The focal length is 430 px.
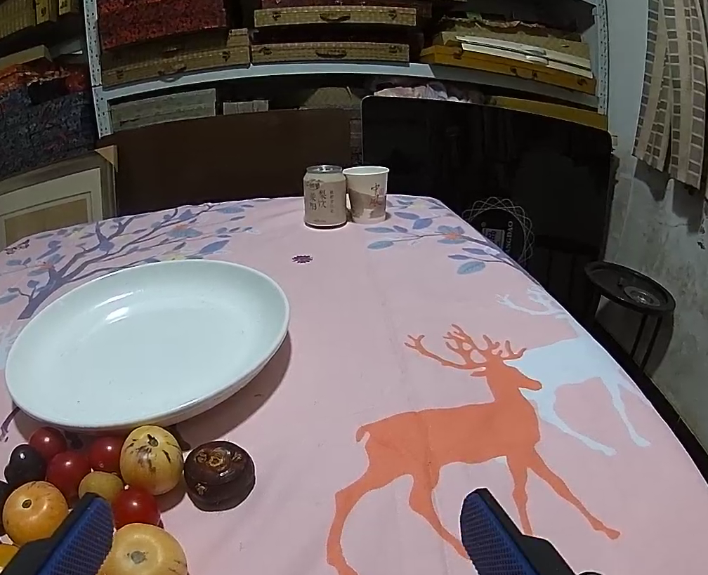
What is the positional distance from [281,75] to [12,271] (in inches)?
44.18

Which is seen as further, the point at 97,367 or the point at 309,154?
the point at 309,154

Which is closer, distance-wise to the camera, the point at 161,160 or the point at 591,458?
the point at 591,458

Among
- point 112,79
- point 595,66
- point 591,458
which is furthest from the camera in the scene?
point 595,66

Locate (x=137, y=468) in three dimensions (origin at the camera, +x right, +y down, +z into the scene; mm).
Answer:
(-119, 97, 201)

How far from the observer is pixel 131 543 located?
0.518ft

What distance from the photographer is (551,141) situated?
4.676 ft

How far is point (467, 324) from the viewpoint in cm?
40.7

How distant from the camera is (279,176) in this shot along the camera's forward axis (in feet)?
4.777

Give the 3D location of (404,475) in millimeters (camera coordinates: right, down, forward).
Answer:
(33, 112, 244)

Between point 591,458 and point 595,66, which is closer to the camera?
point 591,458

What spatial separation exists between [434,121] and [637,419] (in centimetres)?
126.9

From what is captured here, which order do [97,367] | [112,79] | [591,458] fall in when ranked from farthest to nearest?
[112,79] → [97,367] → [591,458]

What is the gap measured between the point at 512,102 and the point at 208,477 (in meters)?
1.601

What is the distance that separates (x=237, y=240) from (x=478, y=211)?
1.096 metres

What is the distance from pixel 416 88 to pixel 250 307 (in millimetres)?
1328

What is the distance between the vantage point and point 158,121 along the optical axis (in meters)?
1.377

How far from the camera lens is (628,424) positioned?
0.275m

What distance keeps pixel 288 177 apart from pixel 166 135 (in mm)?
459

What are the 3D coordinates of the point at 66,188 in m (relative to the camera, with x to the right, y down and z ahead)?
(-1.010, -0.414, 1.296)

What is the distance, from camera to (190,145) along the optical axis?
1.379m

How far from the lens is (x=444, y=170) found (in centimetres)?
143.0

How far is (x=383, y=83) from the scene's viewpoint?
146.3cm
